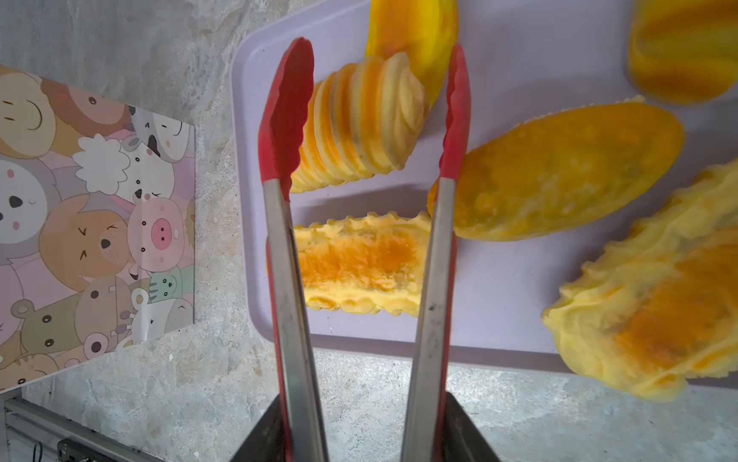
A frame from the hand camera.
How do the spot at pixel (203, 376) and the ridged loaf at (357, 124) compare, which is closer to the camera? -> The ridged loaf at (357, 124).
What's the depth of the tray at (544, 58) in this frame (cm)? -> 19.2cm.
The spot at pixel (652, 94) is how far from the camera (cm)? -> 16.6cm.
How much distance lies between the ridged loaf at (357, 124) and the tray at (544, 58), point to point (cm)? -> 13.2cm.
